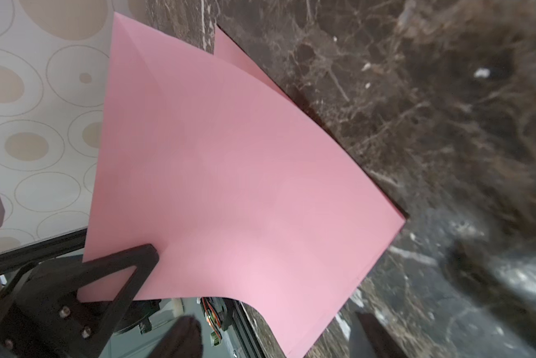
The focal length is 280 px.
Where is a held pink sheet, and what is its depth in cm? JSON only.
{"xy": [223, 181], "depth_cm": 18.5}
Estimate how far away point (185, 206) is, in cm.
18.7
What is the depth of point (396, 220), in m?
0.110
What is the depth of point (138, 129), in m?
0.167
